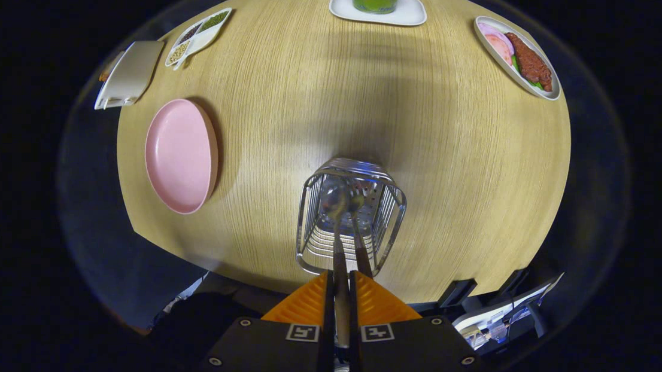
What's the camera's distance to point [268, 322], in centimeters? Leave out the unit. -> 6.4
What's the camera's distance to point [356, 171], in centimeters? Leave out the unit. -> 16.5
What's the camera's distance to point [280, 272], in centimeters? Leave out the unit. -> 31.1
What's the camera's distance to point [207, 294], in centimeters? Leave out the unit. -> 31.6
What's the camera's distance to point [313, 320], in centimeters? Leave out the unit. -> 7.3
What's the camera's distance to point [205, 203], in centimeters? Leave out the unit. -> 28.9
